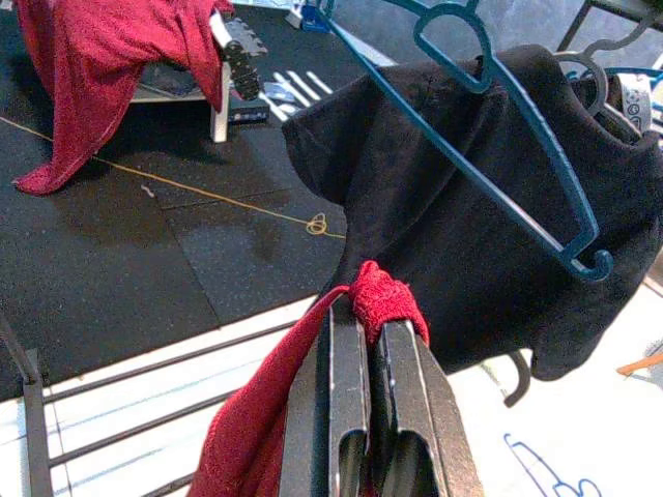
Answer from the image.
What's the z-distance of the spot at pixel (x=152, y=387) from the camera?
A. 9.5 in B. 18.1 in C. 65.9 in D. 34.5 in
D. 34.5 in
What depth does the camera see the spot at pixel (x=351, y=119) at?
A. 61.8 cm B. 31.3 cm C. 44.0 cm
C. 44.0 cm
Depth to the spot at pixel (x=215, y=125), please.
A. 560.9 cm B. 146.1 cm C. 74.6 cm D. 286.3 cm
B. 146.1 cm
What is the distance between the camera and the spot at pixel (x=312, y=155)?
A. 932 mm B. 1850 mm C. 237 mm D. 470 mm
D. 470 mm
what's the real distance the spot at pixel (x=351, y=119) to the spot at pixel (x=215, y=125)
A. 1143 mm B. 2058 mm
A. 1143 mm
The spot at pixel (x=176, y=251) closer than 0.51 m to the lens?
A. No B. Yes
A. No
